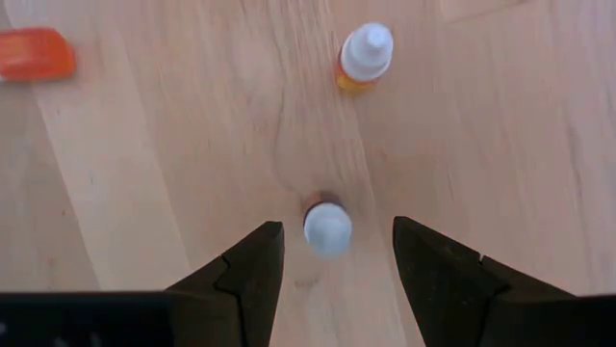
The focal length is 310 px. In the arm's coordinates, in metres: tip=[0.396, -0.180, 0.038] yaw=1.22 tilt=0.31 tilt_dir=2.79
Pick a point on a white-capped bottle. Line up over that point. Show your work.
White-capped bottle: at (327, 228)
Where the gripper would land: (339, 228)
Gap right in the image ≈ -0.004 m
Gap up in the image ≈ 0.001 m
Image right, in the arm's axes = (cos(yaw), sin(yaw)) = (cos(1.22), sin(1.22)) = (0.344, 0.939)
Image up, in the arm's axes = (-sin(yaw), cos(yaw)) = (-0.939, 0.344)
Move = gap right × image right + gap up × image up = -0.004 × (0.344, 0.939) + 0.001 × (-0.939, 0.344) = (-0.002, -0.003) m
Goal = tip + move = (0.396, -0.180) + (-0.002, -0.003) = (0.394, -0.183) m
Distance to move = √((-0.002)² + (-0.003)²) = 0.004 m
Lined up already (within 0.02 m)? 0.004 < 0.02, so yes
